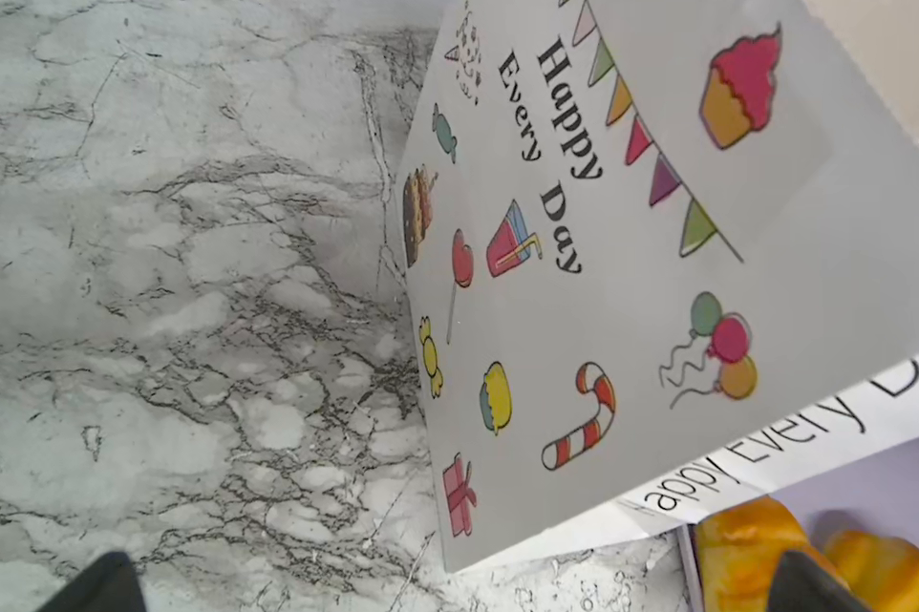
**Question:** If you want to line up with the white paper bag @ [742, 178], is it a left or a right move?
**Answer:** right

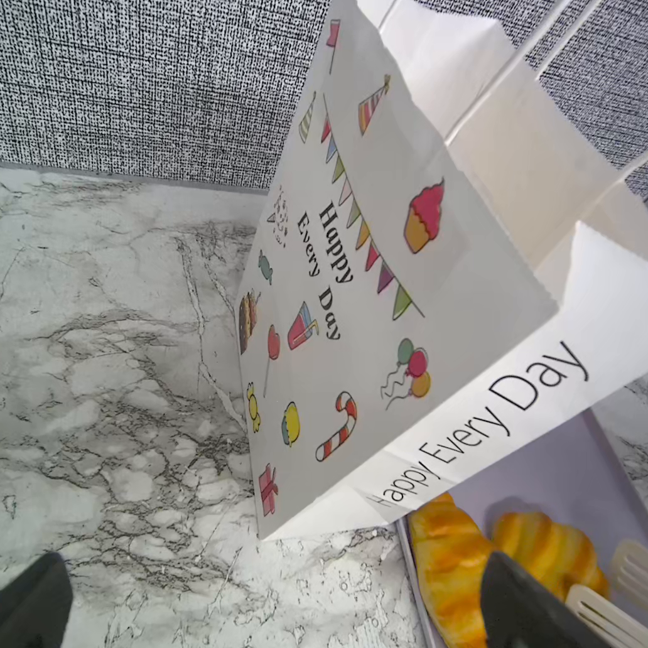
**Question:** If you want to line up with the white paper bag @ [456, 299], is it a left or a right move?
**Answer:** right

